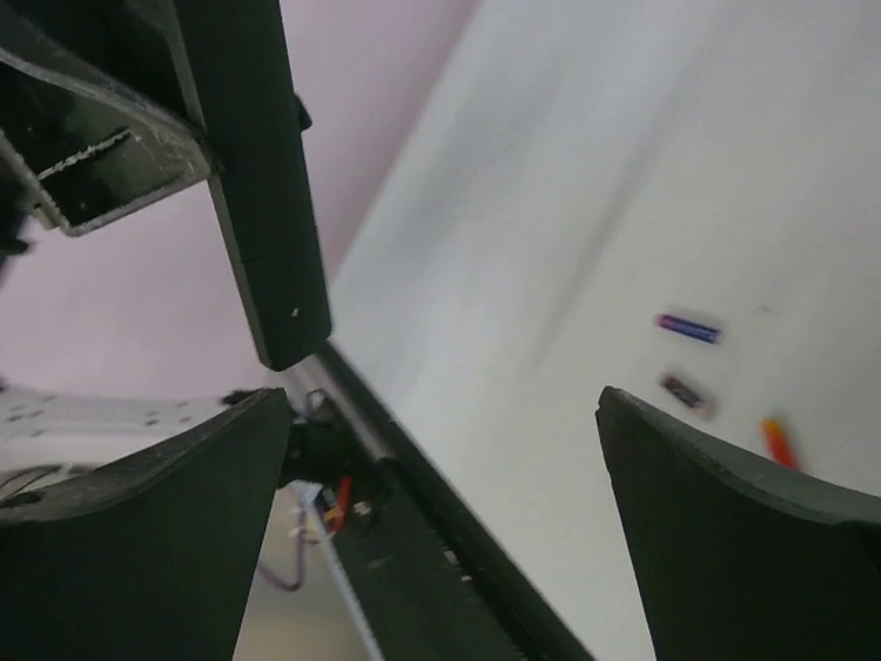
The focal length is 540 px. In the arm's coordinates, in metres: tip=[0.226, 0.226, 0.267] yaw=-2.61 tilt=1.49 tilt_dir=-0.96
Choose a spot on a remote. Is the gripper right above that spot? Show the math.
Remote: pixel (262, 178)
Spot straight below the gripper: (772, 530)
Gap right in the picture ≈ -0.041 m
Gap up in the picture ≈ 0.083 m
Picture right, in the arm's axes = (cos(yaw), sin(yaw)) = (cos(-2.61), sin(-2.61)) = (-0.862, -0.507)
Picture up, in the arm's axes = (-sin(yaw), cos(yaw)) = (0.507, -0.862)
Move = gap right · picture right + gap up · picture up = -0.041 · (-0.862, -0.507) + 0.083 · (0.507, -0.862) = (0.077, -0.051) m
Goal = tip + move = (0.226, 0.226) + (0.077, -0.051) = (0.303, 0.175) m
Length of the move = √(0.077² + (-0.051)²) = 0.092 m
Lined up (within 0.02 m)? 0.092 ≥ 0.02, so no
